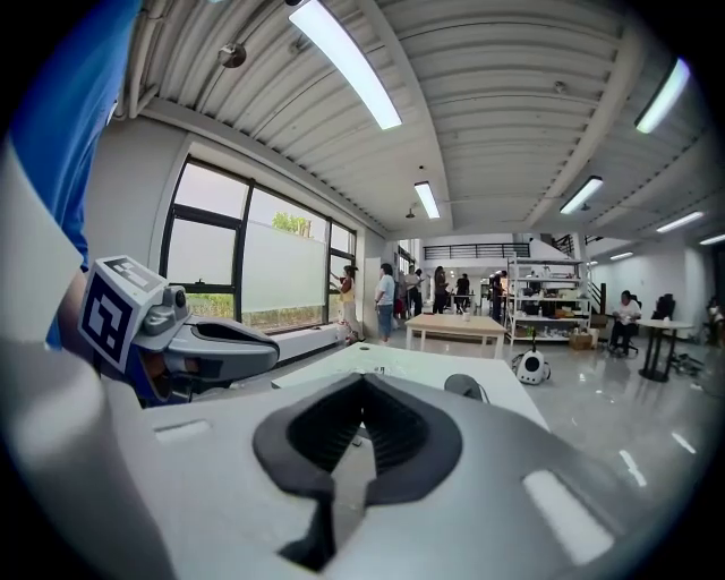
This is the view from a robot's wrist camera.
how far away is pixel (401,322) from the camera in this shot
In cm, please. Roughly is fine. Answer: 493
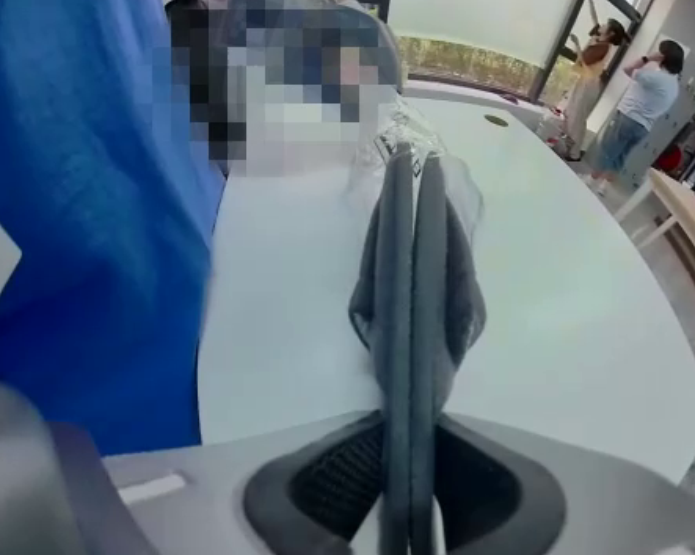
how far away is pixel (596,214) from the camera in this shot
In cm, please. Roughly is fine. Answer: 26
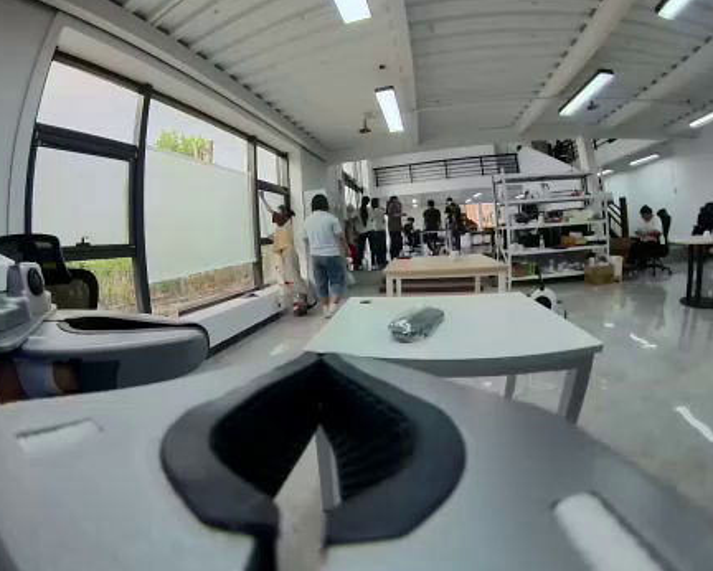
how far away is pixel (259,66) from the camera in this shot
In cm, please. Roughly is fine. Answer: 179
